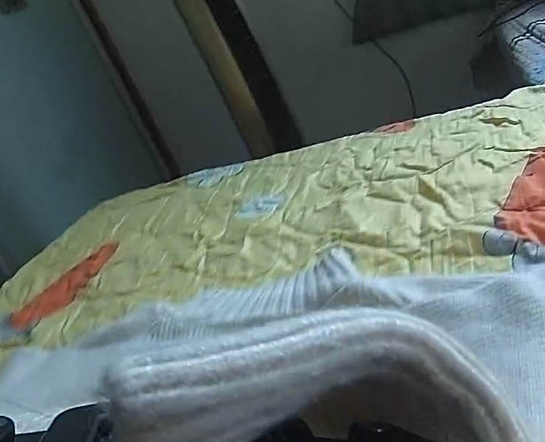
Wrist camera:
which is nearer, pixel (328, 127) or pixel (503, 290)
Should be pixel (503, 290).

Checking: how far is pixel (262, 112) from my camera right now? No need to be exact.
The camera is 1150 mm from pixel (262, 112).

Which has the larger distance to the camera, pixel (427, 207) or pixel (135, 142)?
Pixel (135, 142) is farther.

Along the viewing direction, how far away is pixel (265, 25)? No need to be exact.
Somewhere near 1487 mm.

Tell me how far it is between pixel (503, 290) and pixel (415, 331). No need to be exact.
Somewhere around 255 mm.

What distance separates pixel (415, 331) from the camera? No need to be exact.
Roughly 92 mm.

